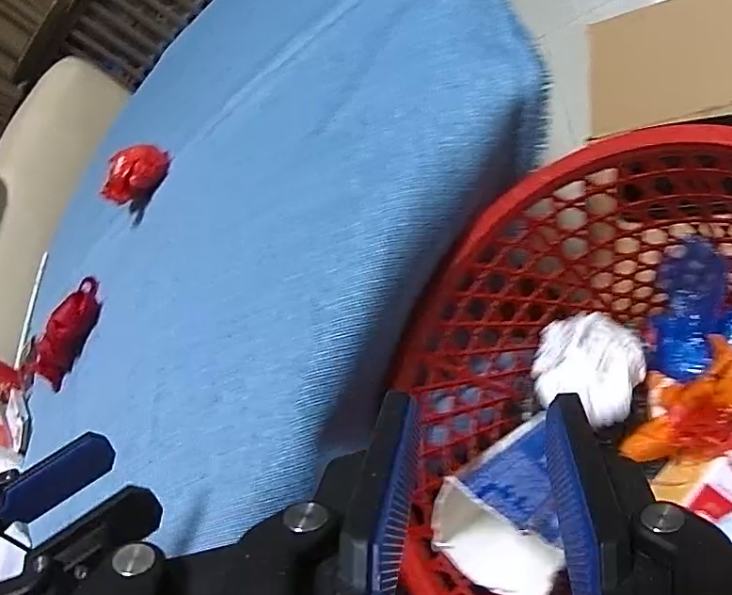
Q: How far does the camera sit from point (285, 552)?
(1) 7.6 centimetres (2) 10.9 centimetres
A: (1) 7.6 centimetres
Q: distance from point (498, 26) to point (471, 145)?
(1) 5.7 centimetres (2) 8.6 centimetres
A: (2) 8.6 centimetres
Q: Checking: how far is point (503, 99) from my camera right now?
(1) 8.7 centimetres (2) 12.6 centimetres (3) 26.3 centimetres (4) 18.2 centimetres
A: (3) 26.3 centimetres
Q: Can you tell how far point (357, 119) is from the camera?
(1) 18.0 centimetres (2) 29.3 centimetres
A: (2) 29.3 centimetres
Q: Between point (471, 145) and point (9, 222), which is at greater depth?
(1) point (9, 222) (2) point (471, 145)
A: (1) point (9, 222)
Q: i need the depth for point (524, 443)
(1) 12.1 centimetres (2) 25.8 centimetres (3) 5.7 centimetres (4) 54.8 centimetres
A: (2) 25.8 centimetres
